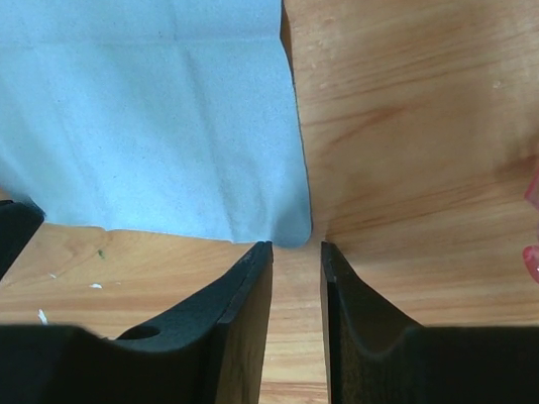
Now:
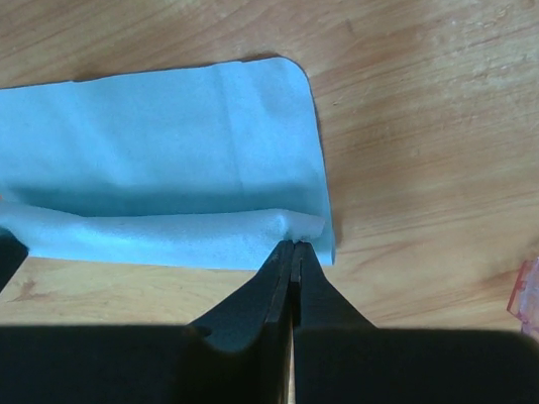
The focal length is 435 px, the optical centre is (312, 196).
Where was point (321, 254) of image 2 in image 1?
[280, 123]
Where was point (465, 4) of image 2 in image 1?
out of view
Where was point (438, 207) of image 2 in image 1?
[436, 49]
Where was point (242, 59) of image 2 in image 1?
out of view
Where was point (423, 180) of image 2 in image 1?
[414, 2]
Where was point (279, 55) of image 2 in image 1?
out of view
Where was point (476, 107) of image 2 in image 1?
out of view
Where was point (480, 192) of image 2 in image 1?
[497, 20]
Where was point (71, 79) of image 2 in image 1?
out of view
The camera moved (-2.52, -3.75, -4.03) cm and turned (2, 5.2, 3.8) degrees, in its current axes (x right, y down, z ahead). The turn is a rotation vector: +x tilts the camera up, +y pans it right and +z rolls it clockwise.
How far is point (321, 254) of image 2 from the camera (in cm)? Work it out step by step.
Same point in image 1: (280, 123)
Lens distortion: small
Without the rotation = (280, 123) rotated by (-2, -5.2, -3.8) degrees = (236, 141)
Parallax in y = 141 - 254 = -113 px
Pixels from centre = 141 - 196 = -55 px
Depth = (focal length * move down - pixels from centre * move ahead) / parallax = (435 * (-3.75) - (-55) * (-4.03)) / (-113) = (-1631.25 - 221.65) / (-113) = -1852.9 / (-113) = 16.4 cm
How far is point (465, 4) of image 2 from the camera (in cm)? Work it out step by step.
Same point in image 1: out of view, so can't triangulate
Depth by eye ~ 11.5 cm
